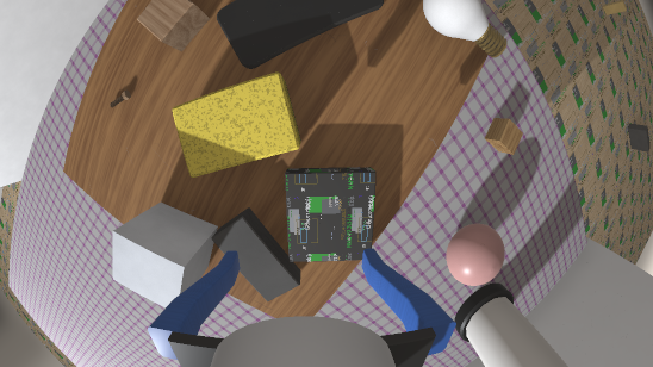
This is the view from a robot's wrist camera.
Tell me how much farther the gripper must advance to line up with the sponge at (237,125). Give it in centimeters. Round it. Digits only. 4
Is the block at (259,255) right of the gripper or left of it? left
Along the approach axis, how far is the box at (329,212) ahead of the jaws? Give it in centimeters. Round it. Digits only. 6
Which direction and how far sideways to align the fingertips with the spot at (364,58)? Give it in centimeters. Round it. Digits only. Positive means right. 6
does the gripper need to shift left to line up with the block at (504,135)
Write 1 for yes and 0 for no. 0
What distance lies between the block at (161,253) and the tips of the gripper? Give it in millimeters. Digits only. 105
